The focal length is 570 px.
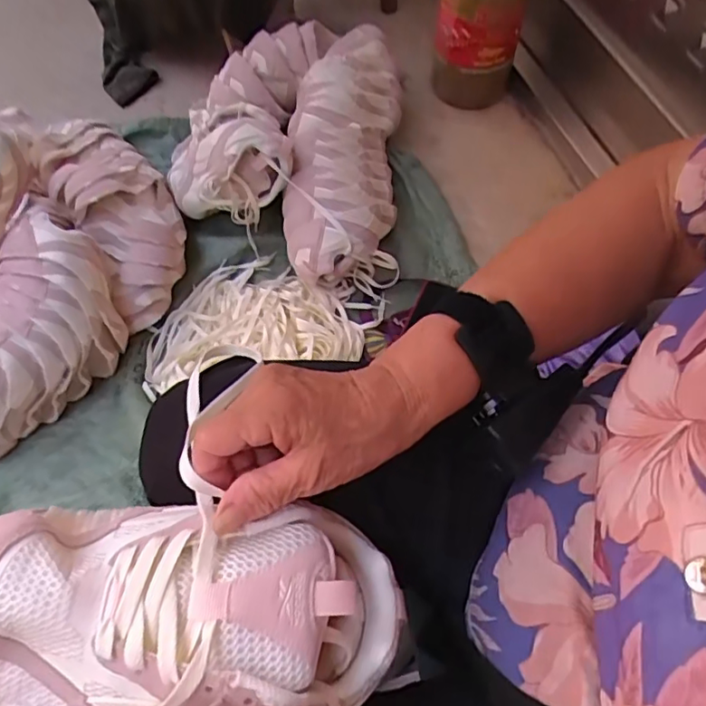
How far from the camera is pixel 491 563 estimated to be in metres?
0.333

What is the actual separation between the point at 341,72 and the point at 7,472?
2.704 ft

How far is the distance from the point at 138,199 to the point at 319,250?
29.0cm

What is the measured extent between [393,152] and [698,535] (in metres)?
0.993

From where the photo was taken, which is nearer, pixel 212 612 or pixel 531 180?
pixel 212 612

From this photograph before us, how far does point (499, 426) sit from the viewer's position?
0.304m

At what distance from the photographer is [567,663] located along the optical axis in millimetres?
270

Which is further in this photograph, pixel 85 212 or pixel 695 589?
pixel 85 212

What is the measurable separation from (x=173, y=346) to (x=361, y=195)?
0.384 m

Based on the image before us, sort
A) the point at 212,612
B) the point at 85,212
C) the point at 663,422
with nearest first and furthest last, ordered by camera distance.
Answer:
the point at 663,422 → the point at 212,612 → the point at 85,212

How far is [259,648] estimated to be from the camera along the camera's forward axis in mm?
261

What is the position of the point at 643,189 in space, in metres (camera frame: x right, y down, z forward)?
(0.152, -0.086, 0.299)

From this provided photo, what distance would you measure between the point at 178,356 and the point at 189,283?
15.0 cm

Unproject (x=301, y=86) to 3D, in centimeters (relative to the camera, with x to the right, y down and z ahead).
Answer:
(-9.3, -48.4, 103.5)

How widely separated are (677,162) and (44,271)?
2.357ft

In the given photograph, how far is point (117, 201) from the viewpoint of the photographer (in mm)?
855

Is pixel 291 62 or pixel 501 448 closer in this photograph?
pixel 501 448

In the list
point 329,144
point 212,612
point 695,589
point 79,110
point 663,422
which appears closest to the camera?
point 695,589

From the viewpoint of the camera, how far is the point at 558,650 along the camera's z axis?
27.5cm

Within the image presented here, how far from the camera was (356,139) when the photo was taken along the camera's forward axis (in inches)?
38.02

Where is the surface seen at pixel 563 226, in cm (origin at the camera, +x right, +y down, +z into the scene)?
(11.2, -6.7, 30.4)

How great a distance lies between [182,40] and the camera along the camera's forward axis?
3.612 feet

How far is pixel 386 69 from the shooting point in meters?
1.105
